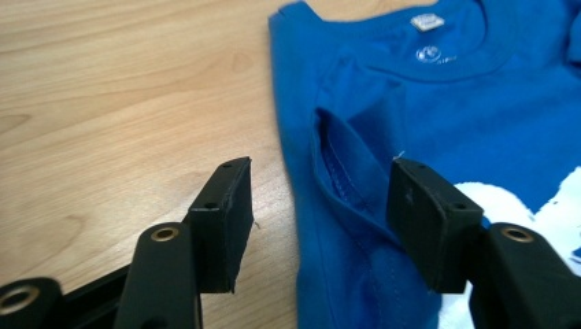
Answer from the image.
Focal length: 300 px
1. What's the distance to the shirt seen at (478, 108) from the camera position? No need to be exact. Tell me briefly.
It's about 15 cm away.
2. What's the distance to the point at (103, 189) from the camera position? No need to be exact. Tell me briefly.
It's about 12 cm away.
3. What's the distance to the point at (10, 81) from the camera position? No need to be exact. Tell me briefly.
It's about 15 cm away.
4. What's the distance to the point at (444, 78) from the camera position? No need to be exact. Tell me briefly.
It's about 16 cm away.
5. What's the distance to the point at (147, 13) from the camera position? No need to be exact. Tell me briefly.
It's about 18 cm away.
